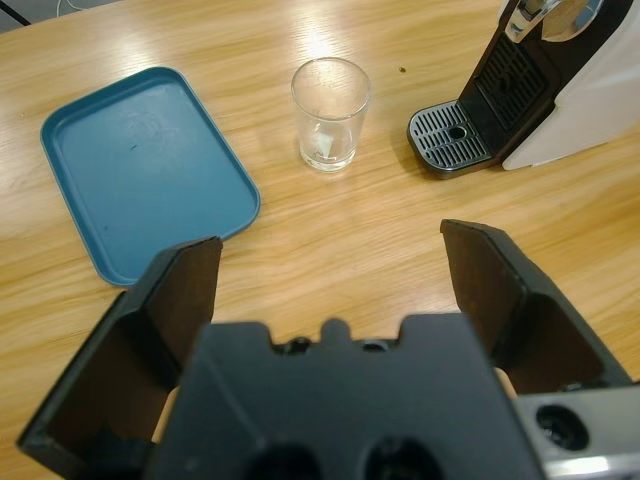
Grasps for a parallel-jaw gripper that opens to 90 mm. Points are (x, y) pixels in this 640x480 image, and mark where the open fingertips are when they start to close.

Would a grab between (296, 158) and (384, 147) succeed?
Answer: No

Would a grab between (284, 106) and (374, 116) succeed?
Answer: Yes

